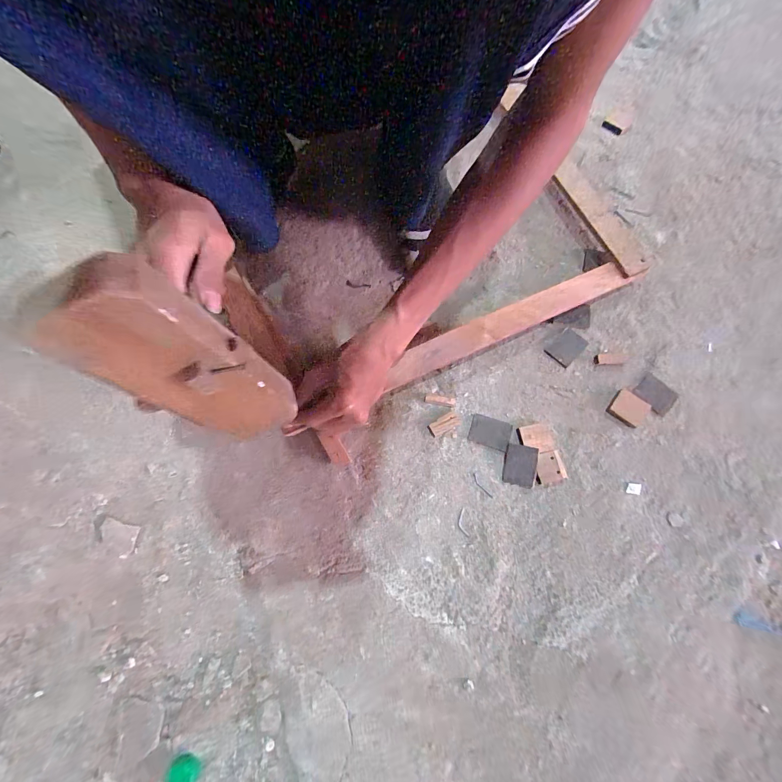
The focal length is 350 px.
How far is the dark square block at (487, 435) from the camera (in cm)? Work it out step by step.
Edges: (470, 426), (511, 439)
Real size ≈ 5.4 cm
Apparent size = sqrt((511 - 470)^2 + (439 - 426)^2) = 43 px
Distance from the camera = focal length * real size / apparent size = 350 * 5.4 / 43 = 44.0 cm
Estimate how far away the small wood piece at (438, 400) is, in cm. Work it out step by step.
Edges: (424, 397), (456, 403)
Real size ≈ 4.1 cm
Apparent size = sqrt((456 - 424)^2 + (403 - 397)^2) = 33 px
Distance from the camera = focal length * real size / apparent size = 350 * 4.1 / 33 = 43.5 cm
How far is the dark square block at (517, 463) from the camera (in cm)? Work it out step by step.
Edges: (523, 445), (518, 486)
Real size ≈ 5.0 cm
Apparent size = sqrt((523 - 518)^2 + (486 - 445)^2) = 41 px
Distance from the camera = focal length * real size / apparent size = 350 * 5.0 / 41 = 42.7 cm
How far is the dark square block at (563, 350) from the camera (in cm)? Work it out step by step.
Edges: (552, 359), (578, 334)
Real size ≈ 4.8 cm
Apparent size = sqrt((578 - 552)^2 + (359 - 334)^2) = 36 px
Distance from the camera = focal length * real size / apparent size = 350 * 4.8 / 36 = 46.7 cm
